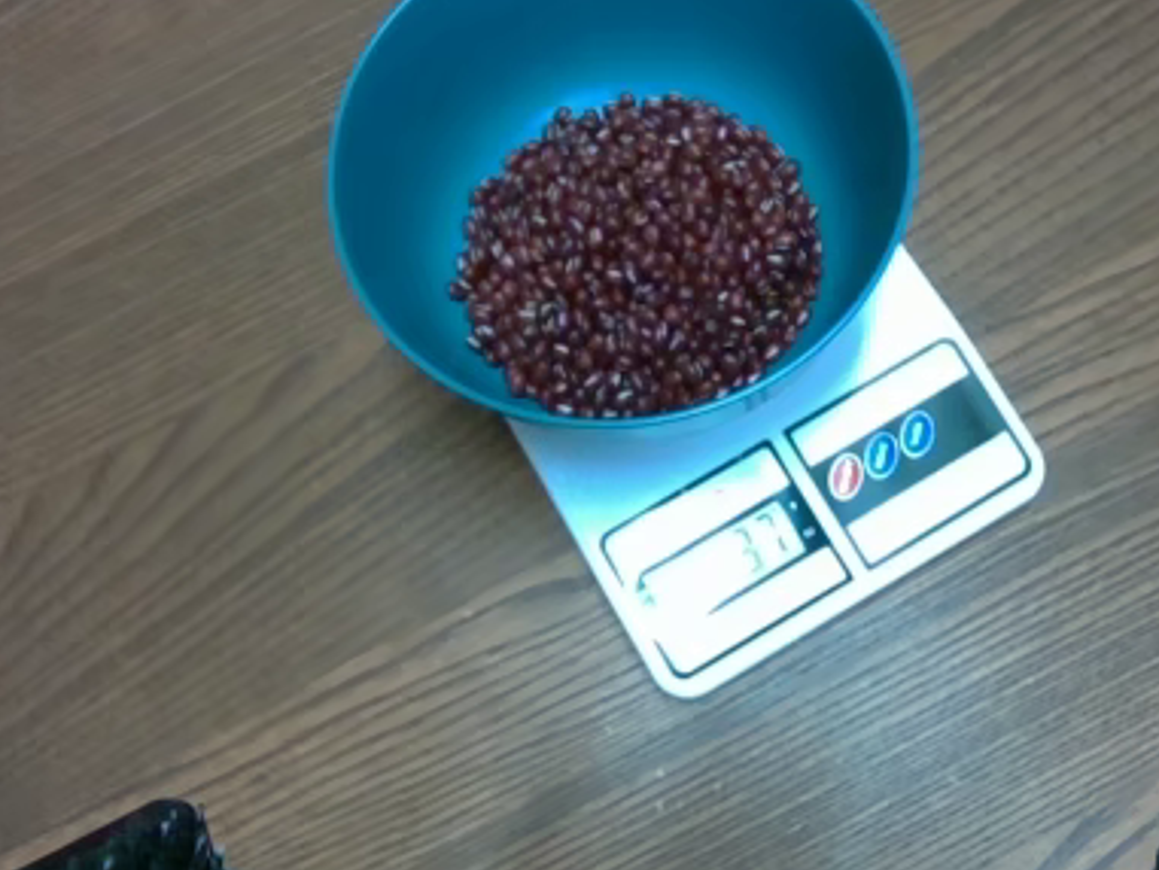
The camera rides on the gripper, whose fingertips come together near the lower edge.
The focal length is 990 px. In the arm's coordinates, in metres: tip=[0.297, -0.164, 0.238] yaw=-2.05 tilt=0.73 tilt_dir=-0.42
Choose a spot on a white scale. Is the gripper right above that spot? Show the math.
White scale: at (749, 518)
Going straight down, the gripper lands at: (729, 811)
Offset right in the image ≈ 0.008 m
Offset up in the image ≈ 0.095 m
Image right, in the arm's axes = (cos(yaw), sin(yaw)) = (cos(-2.05), sin(-2.05)) = (-0.461, -0.887)
Image up, in the arm's axes = (-sin(yaw), cos(yaw)) = (0.887, -0.461)
Move = offset right × image right + offset up × image up = 0.008 × (-0.461, -0.887) + 0.095 × (0.887, -0.461) = (0.081, -0.051) m
New position = tip + move = (0.297, -0.164) + (0.081, -0.051) = (0.378, -0.215) m
Distance to move = √(0.081² + (-0.051)²) = 0.096 m
Lined up (within 0.02 m)? 0.096 ≥ 0.02, so no
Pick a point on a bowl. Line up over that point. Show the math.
Bowl: at (515, 38)
Going straight down, the gripper lands at: (729, 811)
Offset right in the image ≈ -0.069 m
Offset up in the image ≈ 0.244 m
Image right, in the arm's axes = (cos(yaw), sin(yaw)) = (cos(-2.05), sin(-2.05)) = (-0.461, -0.887)
Image up, in the arm's axes = (-sin(yaw), cos(yaw)) = (0.887, -0.461)
Move = offset right × image right + offset up × image up = -0.069 × (-0.461, -0.887) + 0.244 × (0.887, -0.461) = (0.248, -0.051) m
New position = tip + move = (0.297, -0.164) + (0.248, -0.051) = (0.545, -0.215) m
Distance to move = √(0.248² + (-0.051)²) = 0.253 m
Lined up before the move (within 0.02 m)? 0.253 ≥ 0.02, so no
